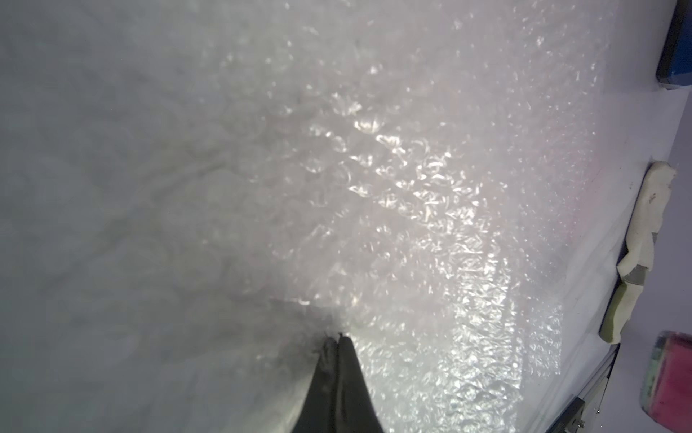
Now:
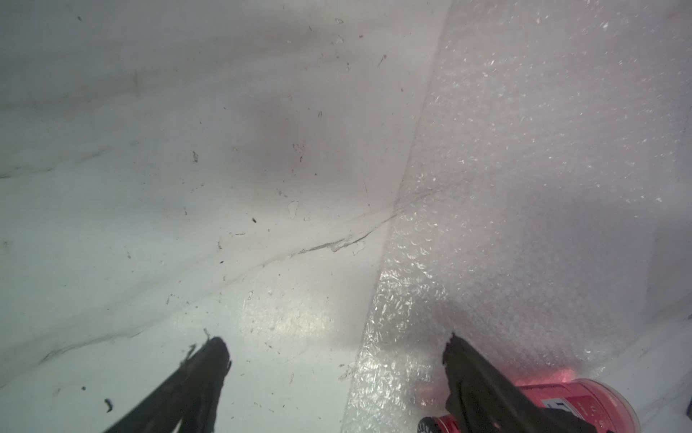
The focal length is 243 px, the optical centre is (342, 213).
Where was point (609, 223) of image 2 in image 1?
[562, 170]
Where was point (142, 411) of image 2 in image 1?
on the gripper
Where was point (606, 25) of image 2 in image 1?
out of view
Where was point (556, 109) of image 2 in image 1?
out of view
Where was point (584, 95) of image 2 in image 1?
out of view
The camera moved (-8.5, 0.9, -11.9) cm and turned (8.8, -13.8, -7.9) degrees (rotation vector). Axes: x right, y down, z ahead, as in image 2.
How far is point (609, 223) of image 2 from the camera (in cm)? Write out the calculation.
Match in image 1: (562, 170)
Lens distortion: small
Without the rotation = (562, 170) rotated by (-8.8, 13.8, 7.9) degrees = (702, 245)
Shift in x = 702 - 609 = 93 px
Pixels from centre = 702 - 342 = 360 px
Depth = (focal length * move right - pixels from centre * move ahead) / shift = (243 * (-8.5) - 360 * (-11.9)) / 93 = (-2065.5 - (-4284)) / 93 = 2218.5 / 93 = 23.9 cm
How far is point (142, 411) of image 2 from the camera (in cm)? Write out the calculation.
Match in image 1: it moves with the camera, so can't triangulate
Depth by eye: about 6.0 cm
